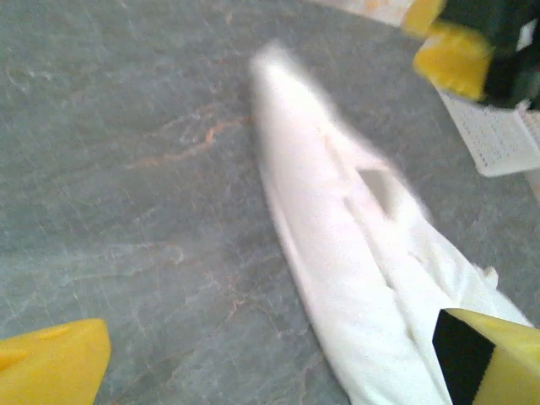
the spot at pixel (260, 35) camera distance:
47 cm
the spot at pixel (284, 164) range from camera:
36 cm
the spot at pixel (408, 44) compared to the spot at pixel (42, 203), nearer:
The spot at pixel (42, 203)
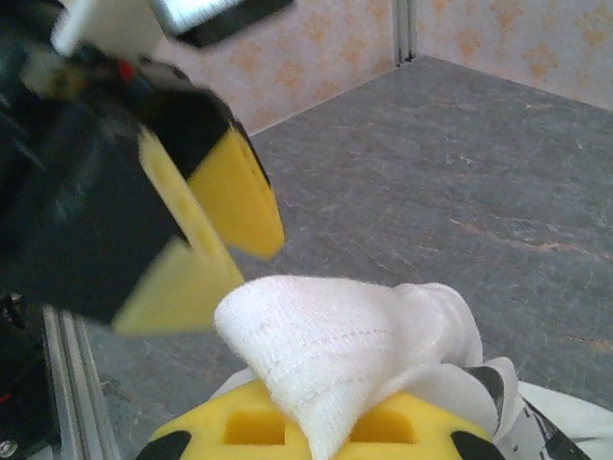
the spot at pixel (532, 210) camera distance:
45 cm
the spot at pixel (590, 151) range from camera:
50 cm
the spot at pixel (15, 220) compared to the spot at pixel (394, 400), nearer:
The spot at pixel (394, 400)
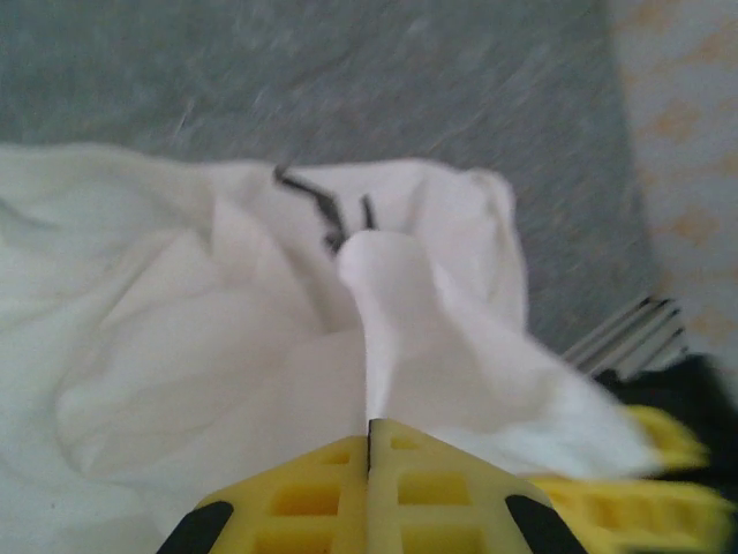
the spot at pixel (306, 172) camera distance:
30 cm
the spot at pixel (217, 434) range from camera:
23 cm
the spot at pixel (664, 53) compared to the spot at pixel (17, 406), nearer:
The spot at pixel (17, 406)
